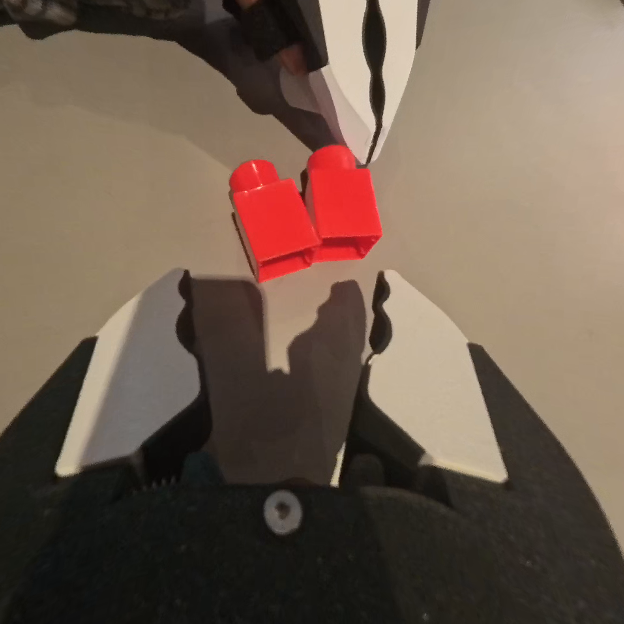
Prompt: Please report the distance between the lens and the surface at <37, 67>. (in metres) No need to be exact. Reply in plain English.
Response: Looking through the camera, the surface at <37, 67> is about 0.18 m away.

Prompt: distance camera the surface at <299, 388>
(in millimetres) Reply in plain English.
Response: The surface at <299, 388> lies at roughly 163 mm from the camera.

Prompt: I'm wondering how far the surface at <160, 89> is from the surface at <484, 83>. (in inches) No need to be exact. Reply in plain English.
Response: The Euclidean distance from the surface at <484, 83> to the surface at <160, 89> measures 9 in.

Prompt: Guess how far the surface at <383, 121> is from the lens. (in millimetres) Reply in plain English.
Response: The distance from the camera to the surface at <383, 121> is 165 mm.

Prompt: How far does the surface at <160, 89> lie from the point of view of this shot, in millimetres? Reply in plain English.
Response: The surface at <160, 89> lies at roughly 187 mm from the camera.

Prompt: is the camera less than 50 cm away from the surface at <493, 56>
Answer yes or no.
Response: Yes

